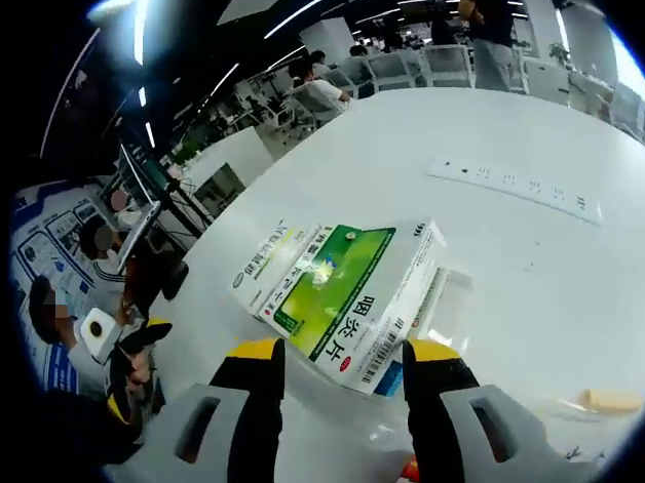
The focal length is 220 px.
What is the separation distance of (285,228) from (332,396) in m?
0.189

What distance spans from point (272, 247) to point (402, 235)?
144mm

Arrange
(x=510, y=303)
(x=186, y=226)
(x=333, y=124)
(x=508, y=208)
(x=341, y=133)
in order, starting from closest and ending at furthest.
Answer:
1. (x=510, y=303)
2. (x=508, y=208)
3. (x=341, y=133)
4. (x=333, y=124)
5. (x=186, y=226)

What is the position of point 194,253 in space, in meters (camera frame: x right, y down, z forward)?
(-0.327, 0.030, 0.485)

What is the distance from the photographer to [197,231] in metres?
0.832

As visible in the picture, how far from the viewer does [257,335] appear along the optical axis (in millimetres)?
246

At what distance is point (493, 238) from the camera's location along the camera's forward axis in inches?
7.31

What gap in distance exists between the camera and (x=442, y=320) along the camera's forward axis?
166mm

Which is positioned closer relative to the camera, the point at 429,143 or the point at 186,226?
the point at 429,143

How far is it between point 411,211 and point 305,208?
18.2cm

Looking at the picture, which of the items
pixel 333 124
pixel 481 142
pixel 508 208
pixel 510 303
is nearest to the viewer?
pixel 510 303

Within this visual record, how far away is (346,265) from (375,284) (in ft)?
0.131

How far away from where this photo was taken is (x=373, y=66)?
73.58 inches

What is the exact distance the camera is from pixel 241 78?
145.41 inches

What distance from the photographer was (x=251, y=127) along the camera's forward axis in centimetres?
171.7

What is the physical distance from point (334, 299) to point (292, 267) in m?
0.068

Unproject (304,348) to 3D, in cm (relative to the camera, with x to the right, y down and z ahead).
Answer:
(-1.4, 7.6, 14.2)

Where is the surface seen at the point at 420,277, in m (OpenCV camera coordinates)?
(0.065, 0.024, 0.133)

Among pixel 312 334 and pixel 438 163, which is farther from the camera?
pixel 438 163

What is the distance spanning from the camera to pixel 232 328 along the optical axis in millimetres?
271

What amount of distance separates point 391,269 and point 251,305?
0.452 feet

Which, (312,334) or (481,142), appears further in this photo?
(481,142)

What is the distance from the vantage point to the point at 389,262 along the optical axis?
0.147 meters
